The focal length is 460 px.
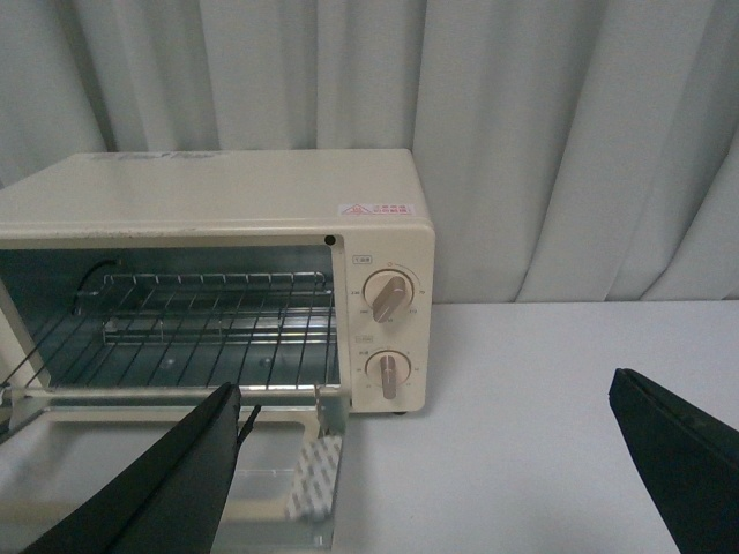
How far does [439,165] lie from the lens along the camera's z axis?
1.585ft

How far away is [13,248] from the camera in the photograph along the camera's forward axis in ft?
1.02

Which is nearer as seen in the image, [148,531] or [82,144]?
[148,531]

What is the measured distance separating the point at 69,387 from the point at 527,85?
49.9cm

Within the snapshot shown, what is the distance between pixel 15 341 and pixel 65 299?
0.07m

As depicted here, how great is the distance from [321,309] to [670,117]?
394 millimetres

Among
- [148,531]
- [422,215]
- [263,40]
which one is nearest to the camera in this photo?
[148,531]

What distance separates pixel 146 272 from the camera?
0.51 m

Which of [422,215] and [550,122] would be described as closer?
[422,215]

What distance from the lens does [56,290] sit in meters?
0.40

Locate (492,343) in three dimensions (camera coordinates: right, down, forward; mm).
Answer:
(140, 70, 528)

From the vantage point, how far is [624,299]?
1.961ft

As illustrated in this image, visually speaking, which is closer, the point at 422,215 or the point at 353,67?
the point at 422,215

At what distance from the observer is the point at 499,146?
476 mm

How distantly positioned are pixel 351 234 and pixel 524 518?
0.829ft

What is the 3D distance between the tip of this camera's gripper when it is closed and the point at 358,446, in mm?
328

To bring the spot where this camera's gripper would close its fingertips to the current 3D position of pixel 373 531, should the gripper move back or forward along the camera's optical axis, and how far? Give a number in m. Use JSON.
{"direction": "forward", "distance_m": 0.239}

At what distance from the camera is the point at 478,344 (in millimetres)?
526

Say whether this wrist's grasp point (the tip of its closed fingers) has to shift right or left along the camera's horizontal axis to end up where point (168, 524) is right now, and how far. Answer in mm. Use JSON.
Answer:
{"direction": "left", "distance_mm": 39}

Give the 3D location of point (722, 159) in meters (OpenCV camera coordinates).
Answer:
(0.375, -0.131, 0.486)

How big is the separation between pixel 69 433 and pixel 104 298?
133 mm

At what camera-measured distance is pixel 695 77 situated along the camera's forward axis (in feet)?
1.43

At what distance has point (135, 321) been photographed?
0.48m

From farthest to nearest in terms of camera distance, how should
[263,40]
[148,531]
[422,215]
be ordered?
1. [263,40]
2. [422,215]
3. [148,531]

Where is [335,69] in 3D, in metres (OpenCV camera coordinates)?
(-0.033, -0.200, 0.430)

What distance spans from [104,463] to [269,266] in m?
0.24

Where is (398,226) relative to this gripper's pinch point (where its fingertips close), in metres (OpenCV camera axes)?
(0.011, -0.060, 0.211)
